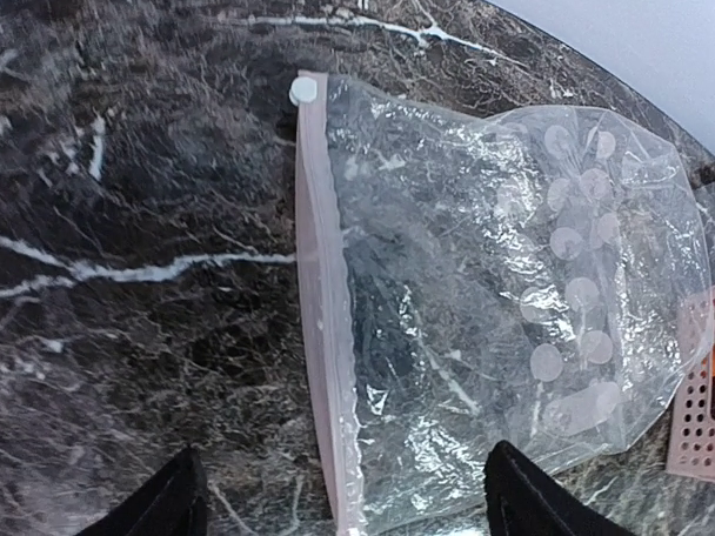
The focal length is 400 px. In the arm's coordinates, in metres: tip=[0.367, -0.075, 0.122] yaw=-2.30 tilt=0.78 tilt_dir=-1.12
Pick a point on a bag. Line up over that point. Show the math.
Bag: at (501, 266)
Going straight down, the gripper lands at: (272, 421)
Offset right in the image ~ 0.152 m
Offset up in the image ~ 0.091 m
Image right, in the arm's axes = (cos(yaw), sin(yaw)) = (cos(-2.30), sin(-2.30)) = (-0.666, -0.746)
Image up, in the arm's axes = (-sin(yaw), cos(yaw)) = (0.746, -0.666)
Move = offset right * image right + offset up * image up = 0.152 * (-0.666, -0.746) + 0.091 * (0.746, -0.666) = (-0.033, -0.174) m
Target = tip + move = (0.367, -0.075) + (-0.033, -0.174) = (0.334, -0.249) m
Distance to move = sqrt((-0.033)**2 + (-0.174)**2) = 0.177 m
Already lined up (within 0.02 m)? 0.177 >= 0.02, so no
